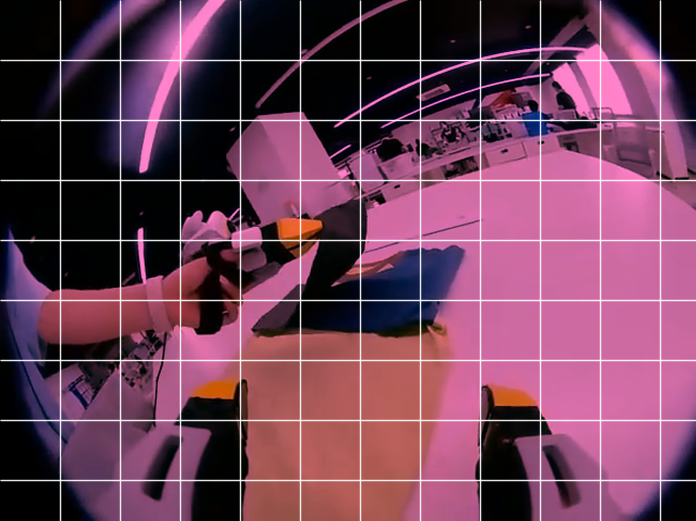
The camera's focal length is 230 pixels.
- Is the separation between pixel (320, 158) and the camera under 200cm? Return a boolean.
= false
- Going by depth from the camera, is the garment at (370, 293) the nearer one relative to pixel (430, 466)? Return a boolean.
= false
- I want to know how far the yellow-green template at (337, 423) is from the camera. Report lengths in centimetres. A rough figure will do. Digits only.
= 15
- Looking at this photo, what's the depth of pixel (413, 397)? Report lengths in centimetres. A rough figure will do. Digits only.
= 14
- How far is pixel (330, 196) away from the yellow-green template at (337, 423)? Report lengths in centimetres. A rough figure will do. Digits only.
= 282
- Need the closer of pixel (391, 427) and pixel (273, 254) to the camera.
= pixel (391, 427)
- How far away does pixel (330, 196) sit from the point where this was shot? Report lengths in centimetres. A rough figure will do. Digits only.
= 270
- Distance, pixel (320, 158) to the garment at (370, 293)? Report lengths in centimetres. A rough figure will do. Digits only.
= 334
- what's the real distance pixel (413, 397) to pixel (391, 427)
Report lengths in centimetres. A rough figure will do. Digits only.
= 3
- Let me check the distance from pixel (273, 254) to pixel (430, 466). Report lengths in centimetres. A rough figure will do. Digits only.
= 23
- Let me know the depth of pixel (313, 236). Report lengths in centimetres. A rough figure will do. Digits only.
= 23
